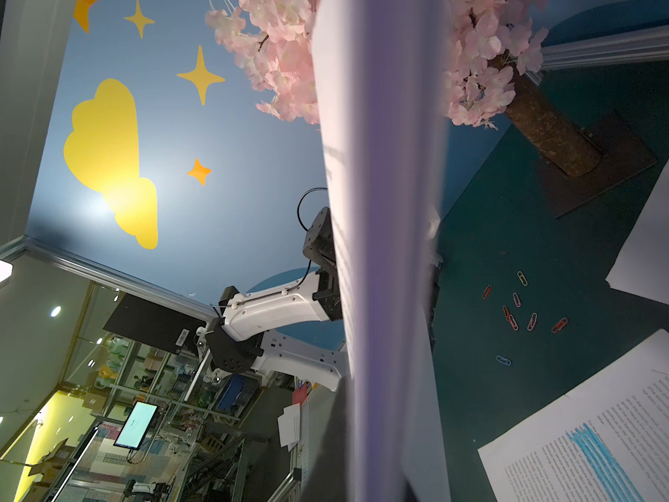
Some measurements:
Query: Tell me the distance from the camera to the spot at <231, 338>. Measure in cm. Return JSON.
Result: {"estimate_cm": 53.9}
Query: what is distance of the spot at <600, 237> to the camera
Measure in cm. Return JSON.
Result: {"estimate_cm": 40.5}
Query: I want to know how far the spot at <615, 466> is from the spot at <232, 81>. Measure in cm. Return JSON.
Result: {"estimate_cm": 88.0}
Query: What distance separates the spot at <232, 81> from the camera, in cm? Return JSON.
Result: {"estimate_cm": 65.0}
